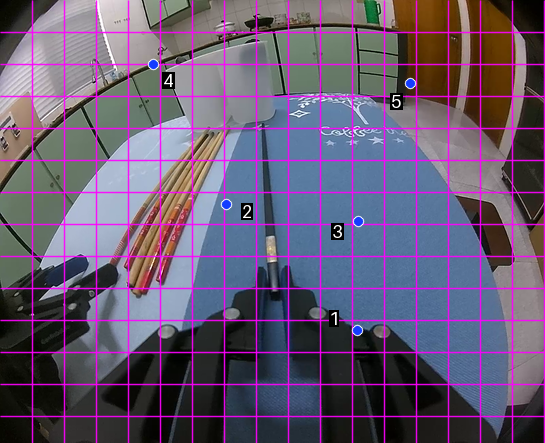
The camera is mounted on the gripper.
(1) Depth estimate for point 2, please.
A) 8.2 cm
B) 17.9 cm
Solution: B) 17.9 cm
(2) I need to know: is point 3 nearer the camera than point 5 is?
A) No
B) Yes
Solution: B) Yes
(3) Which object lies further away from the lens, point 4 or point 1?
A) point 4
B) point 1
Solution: A) point 4
